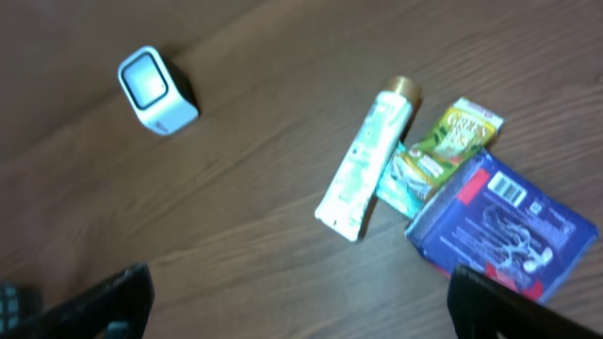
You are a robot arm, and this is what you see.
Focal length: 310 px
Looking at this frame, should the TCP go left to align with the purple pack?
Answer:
No
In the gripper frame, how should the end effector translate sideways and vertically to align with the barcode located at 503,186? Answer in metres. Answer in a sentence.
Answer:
It's 0.20 m right and 0.07 m down in the gripper's frame.
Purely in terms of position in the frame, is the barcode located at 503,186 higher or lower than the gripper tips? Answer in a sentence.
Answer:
In the frame, the barcode located at 503,186 appears higher than the gripper tips.
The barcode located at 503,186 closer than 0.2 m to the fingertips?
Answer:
No
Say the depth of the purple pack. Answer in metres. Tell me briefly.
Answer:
The purple pack is at a depth of 0.29 m.
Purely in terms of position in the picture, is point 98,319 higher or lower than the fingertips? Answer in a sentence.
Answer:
Point 98,319 is lower in the picture.
